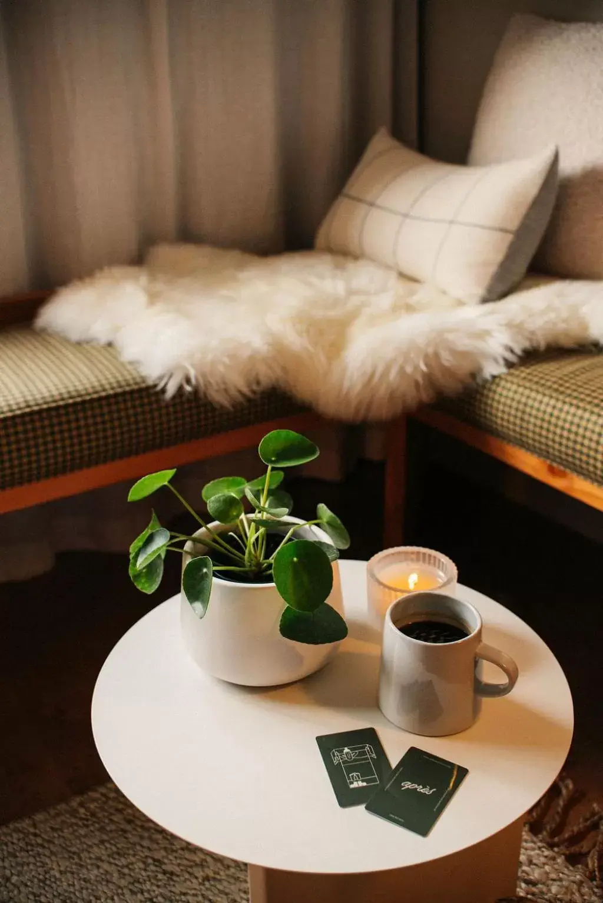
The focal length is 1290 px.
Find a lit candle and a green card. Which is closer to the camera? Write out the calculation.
Lit candle: pixel (406, 577), depth ≈ 116.5 cm
Green card: pixel (417, 791), depth ≈ 97.1 cm
Compare the depths: 97.1 < 116.5
Answer: green card
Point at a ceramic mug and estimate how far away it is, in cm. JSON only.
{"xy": [437, 668], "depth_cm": 100.1}
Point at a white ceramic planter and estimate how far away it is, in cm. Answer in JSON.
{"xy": [251, 629], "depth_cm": 104.0}
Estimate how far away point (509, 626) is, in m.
1.144
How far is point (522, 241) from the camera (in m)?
1.639
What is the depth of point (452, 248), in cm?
166.1
